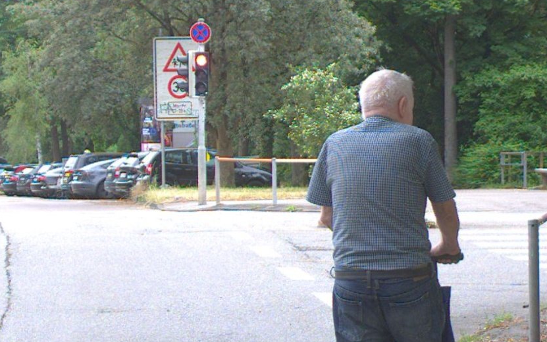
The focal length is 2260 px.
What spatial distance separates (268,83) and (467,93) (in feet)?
37.7

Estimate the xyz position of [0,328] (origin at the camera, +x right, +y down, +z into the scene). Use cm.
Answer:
(-220, 126, 1821)

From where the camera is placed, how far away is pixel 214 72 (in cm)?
5436

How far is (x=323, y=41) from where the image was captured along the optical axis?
177ft

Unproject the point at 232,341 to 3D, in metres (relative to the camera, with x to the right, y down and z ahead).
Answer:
(-0.32, 1.31, 17.39)

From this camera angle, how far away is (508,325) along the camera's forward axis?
18.3 meters

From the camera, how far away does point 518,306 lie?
20787 millimetres

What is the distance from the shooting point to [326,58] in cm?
5395

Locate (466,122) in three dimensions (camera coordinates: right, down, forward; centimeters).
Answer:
(546, -136, 6367)

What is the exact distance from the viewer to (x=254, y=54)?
54382mm

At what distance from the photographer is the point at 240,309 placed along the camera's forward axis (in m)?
20.2

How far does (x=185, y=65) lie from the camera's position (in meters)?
54.8

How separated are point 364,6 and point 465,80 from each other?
10.1 metres

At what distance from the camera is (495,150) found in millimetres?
61352
